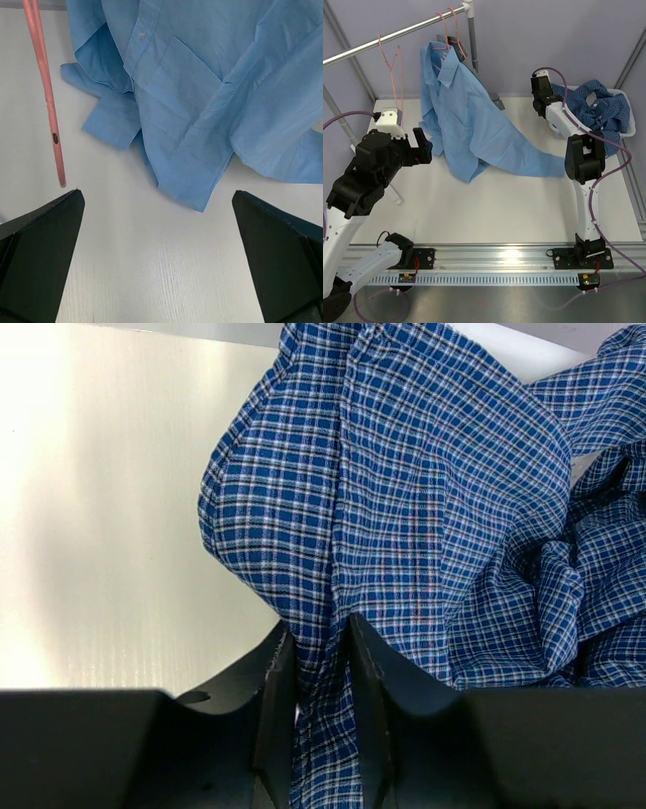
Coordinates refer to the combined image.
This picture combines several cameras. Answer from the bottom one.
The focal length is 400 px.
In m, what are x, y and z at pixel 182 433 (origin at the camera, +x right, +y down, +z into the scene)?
(-0.084, -0.080, 0.230)

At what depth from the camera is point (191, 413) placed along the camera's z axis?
23.2 cm

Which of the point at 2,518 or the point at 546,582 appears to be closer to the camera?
the point at 2,518

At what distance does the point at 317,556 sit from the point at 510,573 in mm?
167

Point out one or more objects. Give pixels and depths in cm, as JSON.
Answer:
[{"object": "checked shirt", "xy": [434, 475], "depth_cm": 17.3}]

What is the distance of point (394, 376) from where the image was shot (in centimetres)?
15.4

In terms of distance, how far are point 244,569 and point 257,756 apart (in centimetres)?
6.9

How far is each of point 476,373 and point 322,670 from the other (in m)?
0.136

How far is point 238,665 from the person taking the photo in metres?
0.095

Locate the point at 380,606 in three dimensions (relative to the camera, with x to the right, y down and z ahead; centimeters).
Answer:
(2.1, 1.4, 15.6)

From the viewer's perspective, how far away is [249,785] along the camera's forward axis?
0.214 ft

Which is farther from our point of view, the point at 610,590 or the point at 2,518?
the point at 610,590

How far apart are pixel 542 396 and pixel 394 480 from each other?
0.100m

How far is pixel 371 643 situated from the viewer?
11.0cm

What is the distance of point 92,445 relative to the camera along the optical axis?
211mm

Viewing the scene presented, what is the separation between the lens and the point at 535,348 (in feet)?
0.650

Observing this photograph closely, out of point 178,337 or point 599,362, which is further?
point 178,337

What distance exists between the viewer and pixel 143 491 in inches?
8.67
